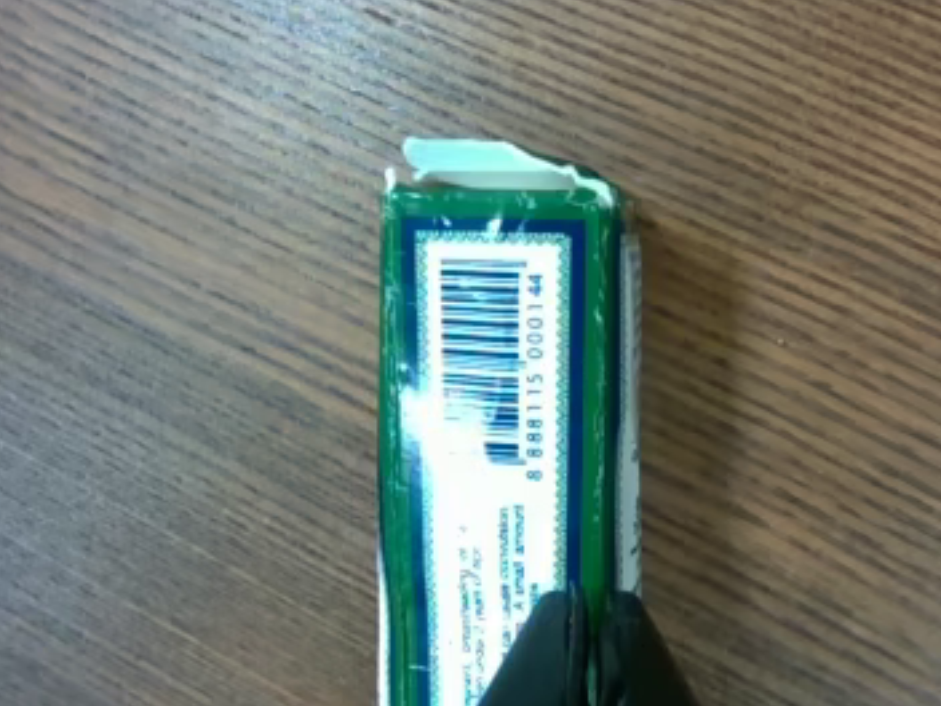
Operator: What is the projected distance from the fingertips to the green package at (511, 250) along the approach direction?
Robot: Close to 1.9 cm.
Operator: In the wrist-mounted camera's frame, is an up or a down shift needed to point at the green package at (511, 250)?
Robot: Shift up, then it points at the green package at (511, 250).
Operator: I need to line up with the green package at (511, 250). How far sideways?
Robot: 0.9 cm to the left, more or less.
